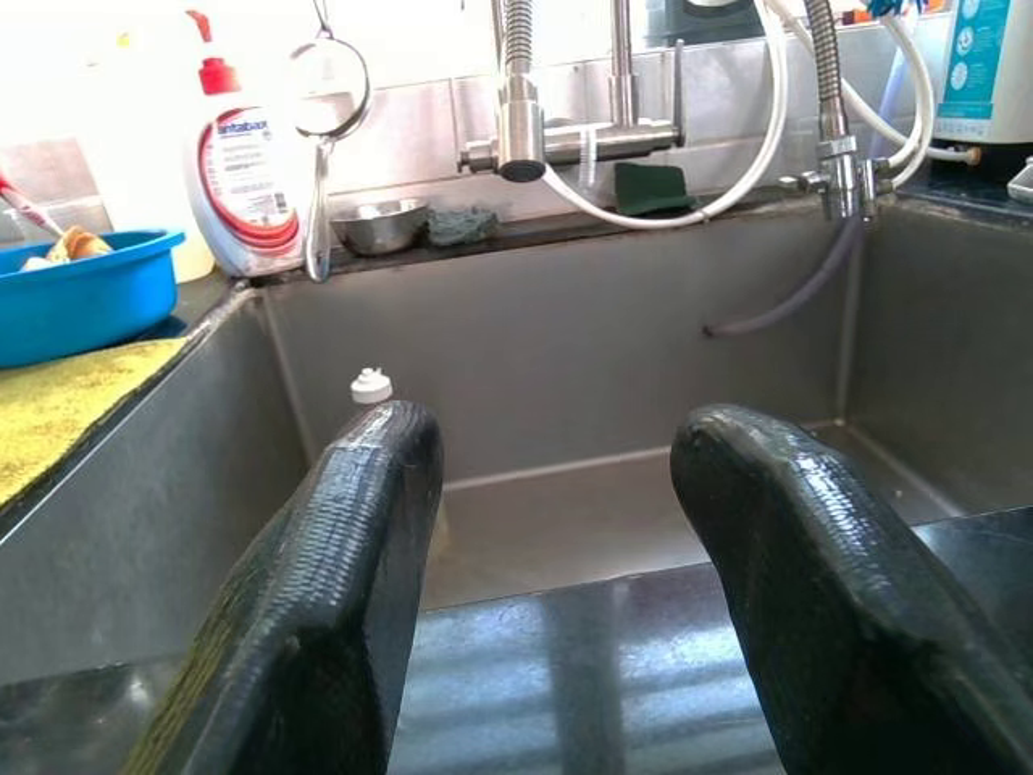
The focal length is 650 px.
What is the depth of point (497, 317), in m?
0.551
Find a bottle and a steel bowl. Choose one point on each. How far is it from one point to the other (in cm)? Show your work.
Bottle: pixel (238, 186), depth: about 48.7 cm
Steel bowl: pixel (384, 226), depth: about 51.4 cm
Difference in the image plane: about 10.7 cm
Depth difference = 51.4 - 48.7 = 2.7 cm
Distance = sqrt(difference in the image plane^2 + depth difference^2) = sqrt(10.7^2 + 2.7^2) = 11.0 cm
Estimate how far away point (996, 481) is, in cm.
44.5
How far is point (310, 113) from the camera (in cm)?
50.5
